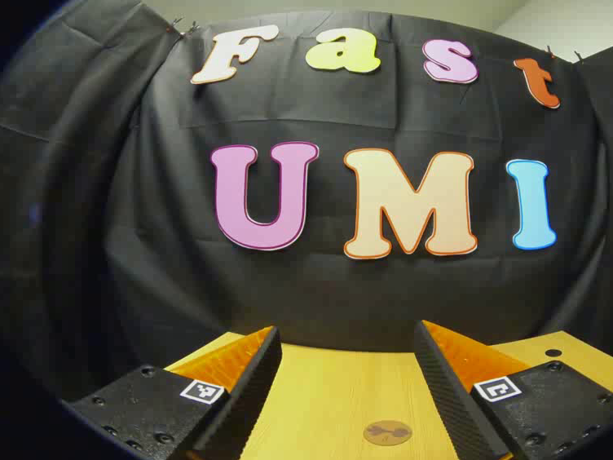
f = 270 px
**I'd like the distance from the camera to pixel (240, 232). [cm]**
67.1

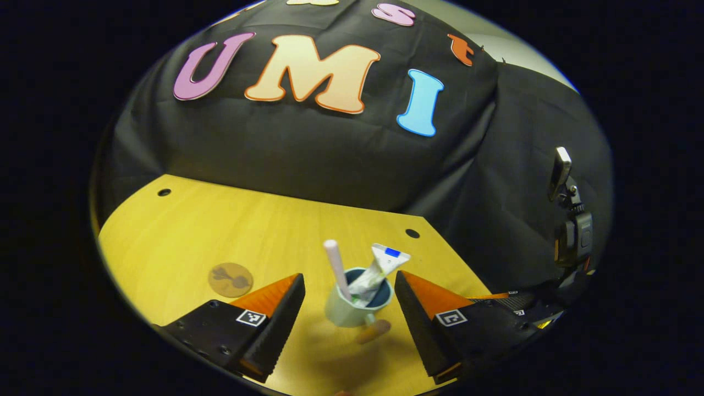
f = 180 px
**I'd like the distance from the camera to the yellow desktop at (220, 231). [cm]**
32.1

